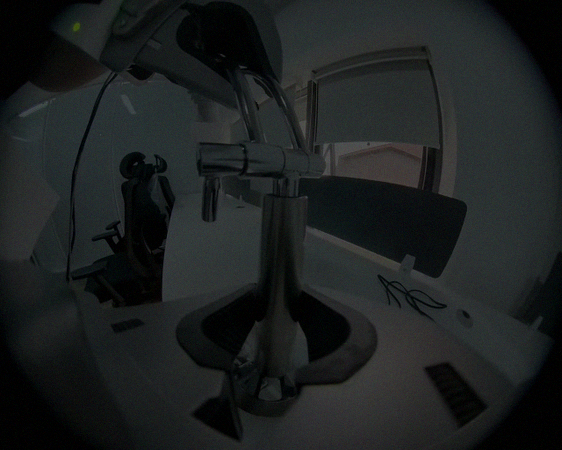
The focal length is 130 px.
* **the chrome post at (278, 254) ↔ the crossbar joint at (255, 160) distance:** 2.0 inches
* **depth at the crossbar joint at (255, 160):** 2.2 inches
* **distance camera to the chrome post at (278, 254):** 2.9 inches
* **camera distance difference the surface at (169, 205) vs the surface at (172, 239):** 25.6 inches
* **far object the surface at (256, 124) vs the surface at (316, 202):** the surface at (316, 202)
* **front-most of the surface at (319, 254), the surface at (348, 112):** the surface at (319, 254)
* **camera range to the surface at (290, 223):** 2.8 inches
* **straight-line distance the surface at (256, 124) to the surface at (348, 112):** 34.6 inches
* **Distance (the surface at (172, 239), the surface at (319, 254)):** 22.6 inches
